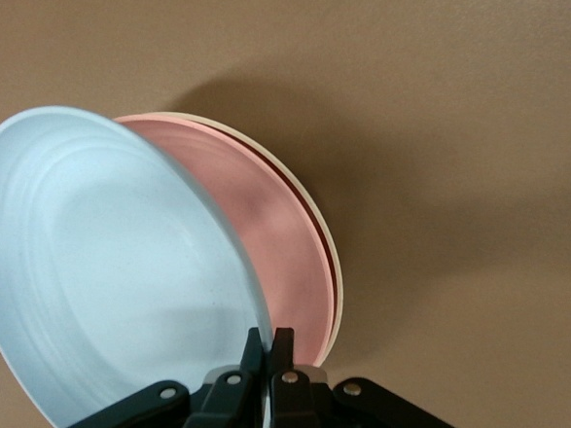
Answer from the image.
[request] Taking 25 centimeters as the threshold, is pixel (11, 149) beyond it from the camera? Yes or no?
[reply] no
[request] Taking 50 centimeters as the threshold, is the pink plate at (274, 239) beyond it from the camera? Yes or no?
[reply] no
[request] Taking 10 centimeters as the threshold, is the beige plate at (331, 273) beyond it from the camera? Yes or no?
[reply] yes
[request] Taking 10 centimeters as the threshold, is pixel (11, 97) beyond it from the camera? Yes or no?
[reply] yes
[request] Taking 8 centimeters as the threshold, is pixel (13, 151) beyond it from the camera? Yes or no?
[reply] yes
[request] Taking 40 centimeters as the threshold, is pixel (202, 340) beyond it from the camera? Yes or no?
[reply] no
